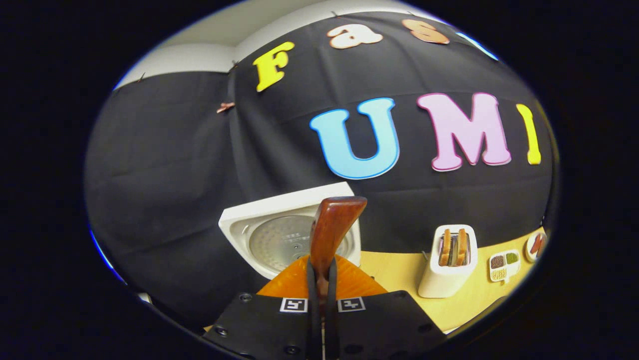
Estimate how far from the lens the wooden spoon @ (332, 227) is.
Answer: 3.7 in
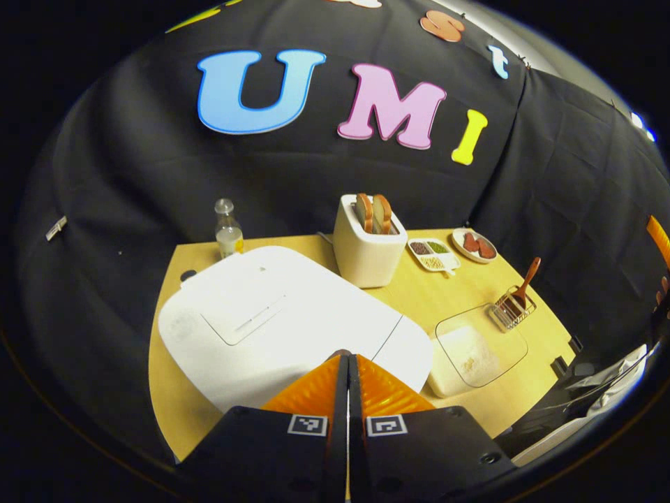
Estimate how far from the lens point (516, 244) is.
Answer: 35.8 in
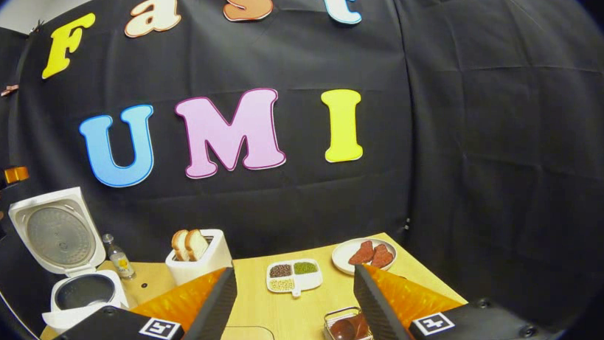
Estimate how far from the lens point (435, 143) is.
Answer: 35.3 in
